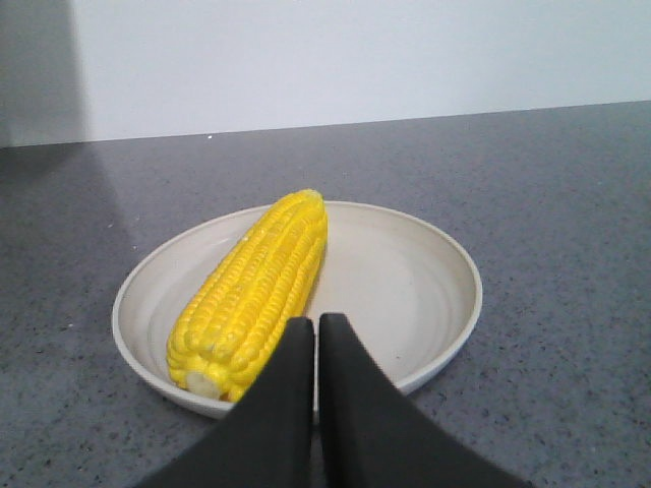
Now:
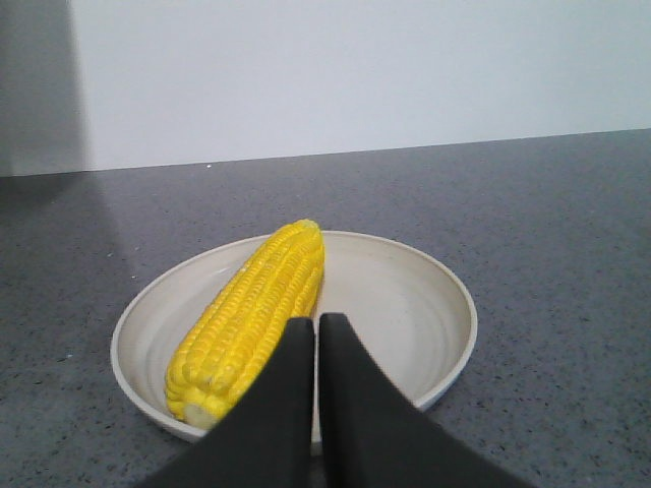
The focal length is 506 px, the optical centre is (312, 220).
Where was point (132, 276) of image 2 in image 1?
[133, 246]
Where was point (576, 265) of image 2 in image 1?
[582, 237]
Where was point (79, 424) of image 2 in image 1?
[81, 392]
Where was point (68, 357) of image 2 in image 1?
[70, 326]
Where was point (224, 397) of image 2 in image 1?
[226, 364]
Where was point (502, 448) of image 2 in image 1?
[506, 418]
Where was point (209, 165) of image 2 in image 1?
[210, 136]
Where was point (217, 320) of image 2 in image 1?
[218, 289]
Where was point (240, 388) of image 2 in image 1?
[242, 356]
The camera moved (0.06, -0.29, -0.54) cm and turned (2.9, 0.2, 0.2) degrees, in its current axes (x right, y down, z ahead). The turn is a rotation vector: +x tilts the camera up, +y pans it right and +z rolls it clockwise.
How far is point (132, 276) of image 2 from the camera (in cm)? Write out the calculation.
Match in image 1: (133, 246)
Lens distortion: small
With the camera's turn undone = (133, 246) rotated by (-2.9, -0.2, -0.2) degrees = (130, 272)
Disparity in y = 272 - 276 = -4 px, too small to triangulate
Estimated depth ≈ 37.5 cm
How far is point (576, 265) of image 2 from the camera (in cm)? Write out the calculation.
Match in image 1: (582, 237)
Lens distortion: small
With the camera's turn undone = (582, 237) rotated by (-2.9, -0.2, -0.2) degrees = (581, 262)
Disparity in x = 581 - 576 = 5 px, too small to triangulate
Estimated depth ≈ 35.2 cm
